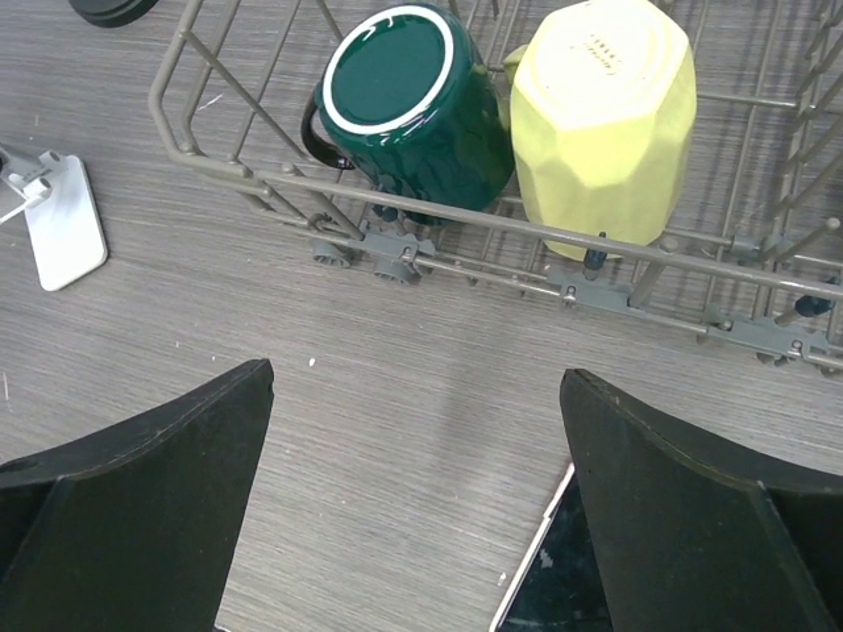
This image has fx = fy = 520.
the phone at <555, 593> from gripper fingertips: 213 mm
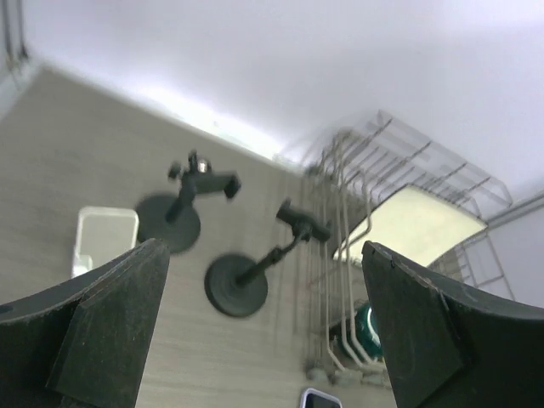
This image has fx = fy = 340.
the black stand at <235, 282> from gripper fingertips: 418 mm
